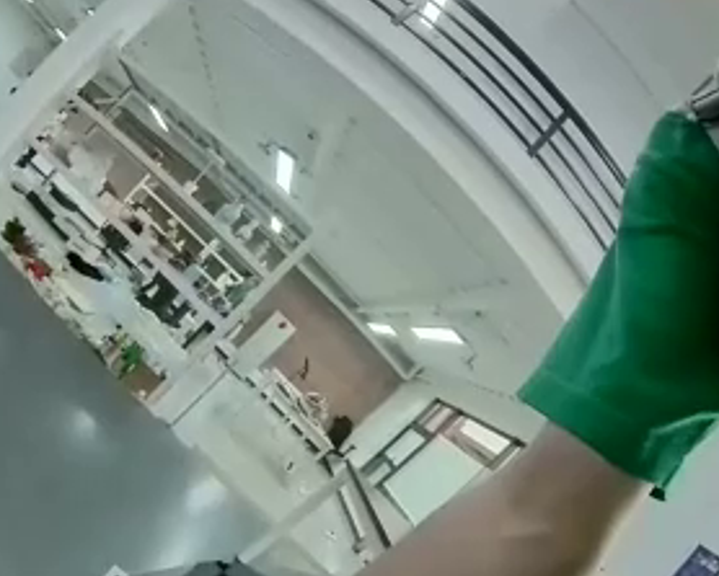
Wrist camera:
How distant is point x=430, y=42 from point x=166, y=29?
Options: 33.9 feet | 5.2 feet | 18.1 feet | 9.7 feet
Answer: 9.7 feet
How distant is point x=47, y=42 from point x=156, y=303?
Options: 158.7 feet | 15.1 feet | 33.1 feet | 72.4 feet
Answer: 15.1 feet
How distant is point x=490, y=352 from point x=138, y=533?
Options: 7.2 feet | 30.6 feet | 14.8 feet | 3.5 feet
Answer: 14.8 feet
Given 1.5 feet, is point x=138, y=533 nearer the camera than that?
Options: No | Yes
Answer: No
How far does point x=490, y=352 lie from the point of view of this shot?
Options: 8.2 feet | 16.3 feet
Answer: 16.3 feet
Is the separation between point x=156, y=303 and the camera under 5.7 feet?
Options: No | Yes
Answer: No
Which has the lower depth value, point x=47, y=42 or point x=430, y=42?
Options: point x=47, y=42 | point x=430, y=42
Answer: point x=430, y=42
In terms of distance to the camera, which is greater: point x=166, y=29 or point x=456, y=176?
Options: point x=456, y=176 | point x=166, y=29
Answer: point x=166, y=29
